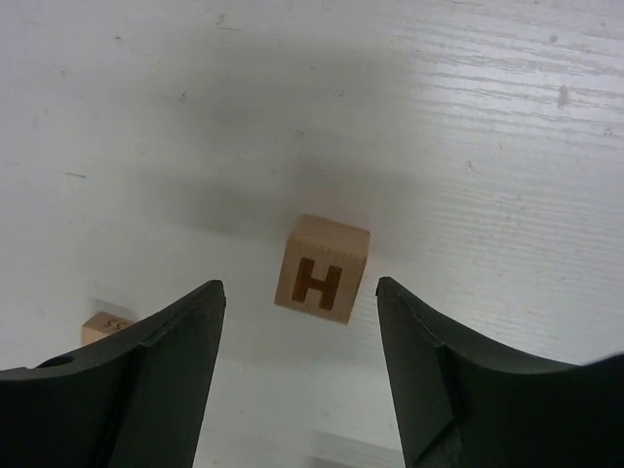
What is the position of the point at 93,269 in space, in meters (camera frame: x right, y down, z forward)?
(-0.113, 0.017, 0.197)

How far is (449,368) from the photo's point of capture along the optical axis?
0.071 metres

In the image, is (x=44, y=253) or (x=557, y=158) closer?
(x=557, y=158)

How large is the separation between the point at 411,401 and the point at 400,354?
0.015 meters

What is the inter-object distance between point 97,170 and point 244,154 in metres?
0.072

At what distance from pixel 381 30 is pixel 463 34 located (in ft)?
0.094

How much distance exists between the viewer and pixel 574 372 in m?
0.041

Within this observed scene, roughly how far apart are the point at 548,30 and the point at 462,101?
0.113 feet

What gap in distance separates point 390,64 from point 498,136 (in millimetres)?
49

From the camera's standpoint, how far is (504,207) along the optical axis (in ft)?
0.500

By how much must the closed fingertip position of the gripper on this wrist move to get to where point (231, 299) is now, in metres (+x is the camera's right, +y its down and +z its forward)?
(-0.035, 0.012, 0.039)

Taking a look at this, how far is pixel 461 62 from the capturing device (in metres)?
0.138

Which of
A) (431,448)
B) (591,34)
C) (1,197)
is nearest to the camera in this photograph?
(431,448)

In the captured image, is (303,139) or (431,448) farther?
(303,139)

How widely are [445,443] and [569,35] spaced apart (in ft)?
0.448

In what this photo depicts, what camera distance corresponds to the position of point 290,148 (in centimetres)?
15.9

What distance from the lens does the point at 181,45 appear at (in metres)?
0.152

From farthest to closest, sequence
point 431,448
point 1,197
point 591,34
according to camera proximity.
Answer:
point 1,197 → point 591,34 → point 431,448

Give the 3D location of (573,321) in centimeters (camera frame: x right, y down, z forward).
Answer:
(11.1, 3.6, 16.3)

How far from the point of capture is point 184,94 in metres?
0.158

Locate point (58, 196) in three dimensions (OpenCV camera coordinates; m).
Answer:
(-0.124, -0.020, 0.185)

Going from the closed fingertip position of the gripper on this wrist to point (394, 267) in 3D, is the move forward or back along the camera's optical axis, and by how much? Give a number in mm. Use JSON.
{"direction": "forward", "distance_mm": 20}

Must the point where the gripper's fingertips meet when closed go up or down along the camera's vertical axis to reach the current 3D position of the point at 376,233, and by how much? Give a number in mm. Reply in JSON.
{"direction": "up", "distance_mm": 21}

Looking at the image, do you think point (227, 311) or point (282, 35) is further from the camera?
point (227, 311)

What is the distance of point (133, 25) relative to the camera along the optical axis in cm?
15.2

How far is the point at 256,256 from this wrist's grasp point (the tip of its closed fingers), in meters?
0.037

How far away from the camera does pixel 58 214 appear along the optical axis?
0.619 ft
